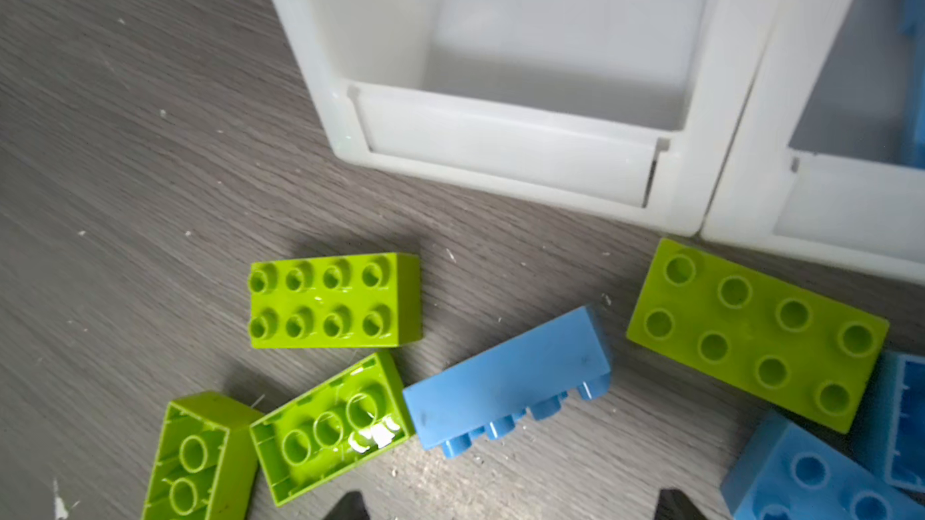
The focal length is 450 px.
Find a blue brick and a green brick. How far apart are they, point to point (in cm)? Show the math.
Blue brick: pixel (505, 381), depth: about 13.5 cm
Green brick: pixel (328, 429), depth: about 17.5 cm
Gap in the image plane: about 7.5 cm
Depth gap = 17.5 - 13.5 = 4.0 cm
Distance = sqrt(gap in the image plane^2 + depth gap^2) = sqrt(7.5^2 + 4.0^2) = 8.5 cm
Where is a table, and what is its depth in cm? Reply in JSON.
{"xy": [77, 61], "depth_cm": 23.3}
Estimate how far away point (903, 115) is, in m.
0.136
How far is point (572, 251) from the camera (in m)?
0.162
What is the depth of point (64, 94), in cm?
23.4
